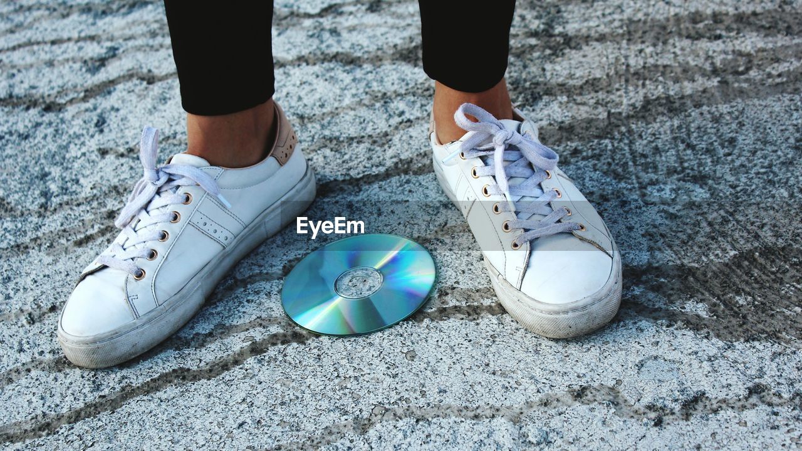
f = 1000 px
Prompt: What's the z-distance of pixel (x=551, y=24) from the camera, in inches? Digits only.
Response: 41.4

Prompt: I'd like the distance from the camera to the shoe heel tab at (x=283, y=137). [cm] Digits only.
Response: 79.2

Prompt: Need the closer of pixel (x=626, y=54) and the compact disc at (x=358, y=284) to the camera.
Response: compact disc at (x=358, y=284)

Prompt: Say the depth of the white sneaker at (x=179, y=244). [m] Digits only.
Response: 0.743

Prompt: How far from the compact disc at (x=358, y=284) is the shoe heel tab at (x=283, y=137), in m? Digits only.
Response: 0.133

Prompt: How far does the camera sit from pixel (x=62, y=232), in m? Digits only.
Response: 0.855

